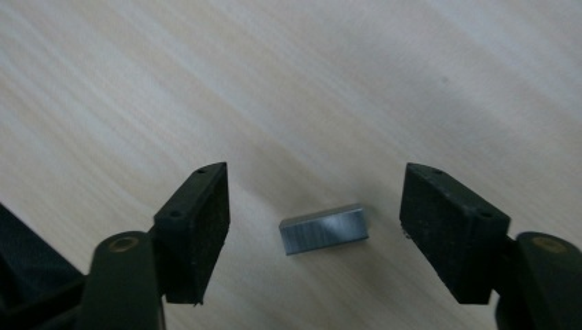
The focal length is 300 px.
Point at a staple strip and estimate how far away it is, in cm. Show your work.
Location: (324, 227)
Edge pixels: (281, 238), (365, 220)
Span in pixels = sqrt((365 - 281)**2 + (238 - 220)**2) = 86 px
Actual span ~ 3.5 cm
Distance from the camera = focal length * actual span / span in pixels = 300 * 3.5 / 86 = 12.2 cm
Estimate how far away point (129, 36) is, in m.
0.137
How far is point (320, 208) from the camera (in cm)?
13.1
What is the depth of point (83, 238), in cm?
14.8
